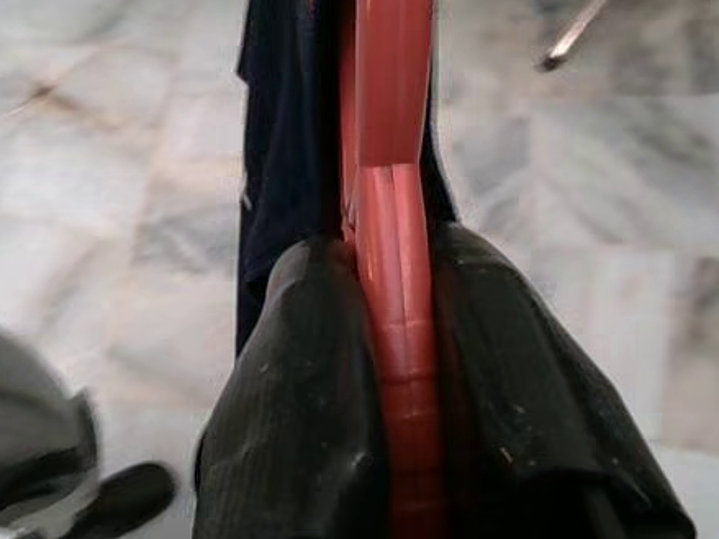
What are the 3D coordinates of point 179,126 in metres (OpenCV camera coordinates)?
(-0.289, -0.226, 1.044)

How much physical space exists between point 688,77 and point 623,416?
1.207m

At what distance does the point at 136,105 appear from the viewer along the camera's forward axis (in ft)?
3.482

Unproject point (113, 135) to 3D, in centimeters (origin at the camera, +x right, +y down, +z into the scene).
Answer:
(-39.1, -21.2, 103.0)

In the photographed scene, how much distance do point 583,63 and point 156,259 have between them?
2.502 ft

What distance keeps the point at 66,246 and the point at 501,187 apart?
2.110 feet

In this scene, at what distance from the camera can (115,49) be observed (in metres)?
1.119

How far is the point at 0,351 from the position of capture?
338 millimetres

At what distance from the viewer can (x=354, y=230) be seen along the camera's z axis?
0.080 m

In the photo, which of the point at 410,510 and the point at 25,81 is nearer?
the point at 410,510

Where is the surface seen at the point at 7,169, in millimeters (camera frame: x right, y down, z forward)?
(-543, -153, 984)

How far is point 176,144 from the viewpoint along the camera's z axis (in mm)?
1026

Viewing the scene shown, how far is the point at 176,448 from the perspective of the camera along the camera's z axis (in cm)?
79.3

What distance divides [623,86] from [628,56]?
0.233ft

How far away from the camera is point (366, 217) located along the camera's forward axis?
2.97 inches

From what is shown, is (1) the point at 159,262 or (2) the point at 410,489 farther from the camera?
(1) the point at 159,262

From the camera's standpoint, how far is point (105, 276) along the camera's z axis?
910 millimetres

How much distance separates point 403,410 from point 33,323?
3.024 ft

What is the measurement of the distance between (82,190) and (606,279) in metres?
0.774

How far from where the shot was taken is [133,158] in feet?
3.313

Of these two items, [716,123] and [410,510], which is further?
[716,123]
